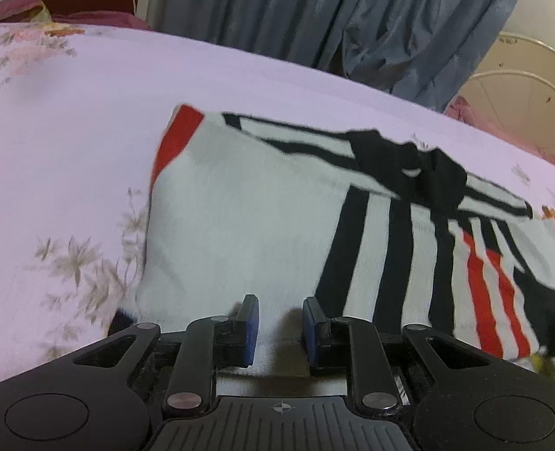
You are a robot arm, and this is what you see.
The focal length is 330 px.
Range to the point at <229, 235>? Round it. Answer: 19 cm
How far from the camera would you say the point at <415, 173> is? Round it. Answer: 31 cm
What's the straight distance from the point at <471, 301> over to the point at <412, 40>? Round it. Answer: 129 cm
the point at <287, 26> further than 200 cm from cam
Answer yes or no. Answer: No
